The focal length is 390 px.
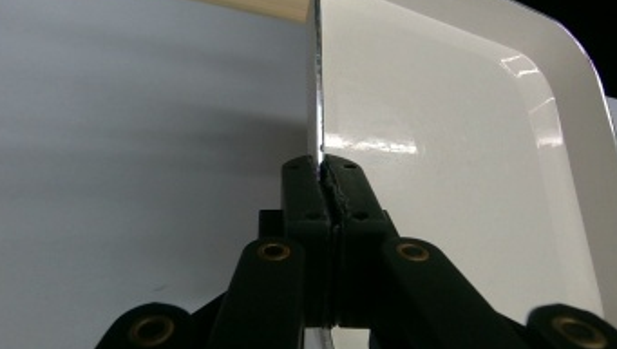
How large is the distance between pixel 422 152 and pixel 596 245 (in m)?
0.092

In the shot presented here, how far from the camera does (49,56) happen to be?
0.520 ft

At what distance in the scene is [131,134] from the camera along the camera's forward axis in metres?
0.167

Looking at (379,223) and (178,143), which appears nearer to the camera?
(379,223)

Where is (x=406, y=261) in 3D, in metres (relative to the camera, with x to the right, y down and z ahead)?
(0.017, 0.015, 0.070)

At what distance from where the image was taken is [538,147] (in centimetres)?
18.8

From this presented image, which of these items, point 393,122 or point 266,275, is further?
point 393,122

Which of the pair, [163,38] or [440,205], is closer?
[440,205]

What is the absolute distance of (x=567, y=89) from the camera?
19.2 centimetres

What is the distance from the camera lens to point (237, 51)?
0.209 meters

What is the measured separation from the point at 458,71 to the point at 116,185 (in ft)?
0.513

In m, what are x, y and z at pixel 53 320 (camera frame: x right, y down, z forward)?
(-0.090, 0.052, 0.134)

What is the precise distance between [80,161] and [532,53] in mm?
212

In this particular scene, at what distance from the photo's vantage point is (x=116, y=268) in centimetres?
14.9

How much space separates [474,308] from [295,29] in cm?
20.8

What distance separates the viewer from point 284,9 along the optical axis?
24.9cm

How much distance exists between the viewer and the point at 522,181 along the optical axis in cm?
17.6

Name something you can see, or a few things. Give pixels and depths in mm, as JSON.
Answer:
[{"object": "dish", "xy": [460, 129], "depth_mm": 170}]
